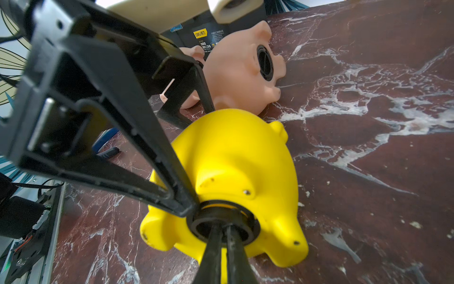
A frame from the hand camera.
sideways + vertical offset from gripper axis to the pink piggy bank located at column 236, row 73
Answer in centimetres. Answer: right 1.3cm, up 6.9cm
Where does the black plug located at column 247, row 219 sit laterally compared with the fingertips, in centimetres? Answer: right 1.3cm
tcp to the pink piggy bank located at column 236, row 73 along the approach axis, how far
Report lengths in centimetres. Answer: 13.4cm
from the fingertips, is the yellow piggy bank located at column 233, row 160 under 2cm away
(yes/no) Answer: no
